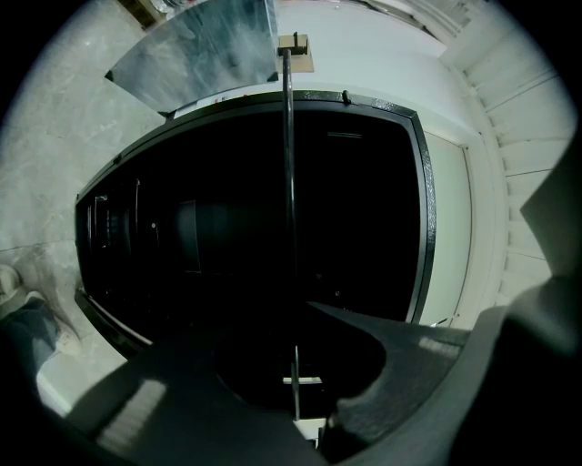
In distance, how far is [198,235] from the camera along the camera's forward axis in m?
0.42

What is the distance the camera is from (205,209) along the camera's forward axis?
40.8 centimetres

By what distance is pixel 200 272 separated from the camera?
1.422 feet

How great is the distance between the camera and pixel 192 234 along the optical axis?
41.9 centimetres

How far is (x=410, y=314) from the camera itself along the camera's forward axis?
0.422 ft

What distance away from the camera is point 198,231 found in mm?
417

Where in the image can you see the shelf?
(290,227)

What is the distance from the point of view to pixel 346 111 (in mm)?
116

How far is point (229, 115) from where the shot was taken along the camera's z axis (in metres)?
0.12
